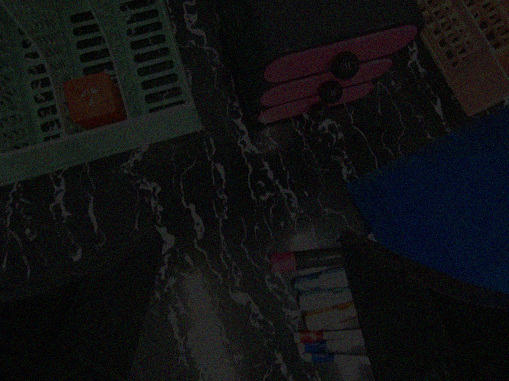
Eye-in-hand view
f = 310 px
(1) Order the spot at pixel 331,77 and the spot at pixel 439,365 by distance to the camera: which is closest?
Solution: Of the spot at pixel 331,77 and the spot at pixel 439,365, the camera is closer to the spot at pixel 439,365.
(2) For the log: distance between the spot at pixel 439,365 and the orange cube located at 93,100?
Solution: The straight-line distance between the spot at pixel 439,365 and the orange cube located at 93,100 is 0.456 meters.
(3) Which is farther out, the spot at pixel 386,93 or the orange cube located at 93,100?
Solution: From the camera's viewpoint, the farther of the spot at pixel 386,93 and the orange cube located at 93,100 is the spot at pixel 386,93.
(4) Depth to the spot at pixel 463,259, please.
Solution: Looking through the camera, the spot at pixel 463,259 is about 0.440 meters away.
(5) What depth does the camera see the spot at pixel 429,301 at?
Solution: From the lens, the spot at pixel 429,301 is about 0.074 meters away.
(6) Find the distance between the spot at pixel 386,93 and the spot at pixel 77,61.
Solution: The spot at pixel 77,61 lies at a distance from the spot at pixel 386,93 of about 0.494 meters.
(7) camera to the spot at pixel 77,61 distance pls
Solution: Along the camera's viewing axis, the spot at pixel 77,61 is 0.477 meters out.
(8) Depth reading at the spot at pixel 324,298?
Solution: The z-distance from the camera to the spot at pixel 324,298 is 0.438 meters.
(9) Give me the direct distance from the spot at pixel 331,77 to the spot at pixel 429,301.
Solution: The straight-line distance between the spot at pixel 331,77 and the spot at pixel 429,301 is 0.357 meters.
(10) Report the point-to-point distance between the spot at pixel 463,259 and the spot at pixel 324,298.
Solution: As the crow flies, the spot at pixel 463,259 to the spot at pixel 324,298 is 0.207 meters.
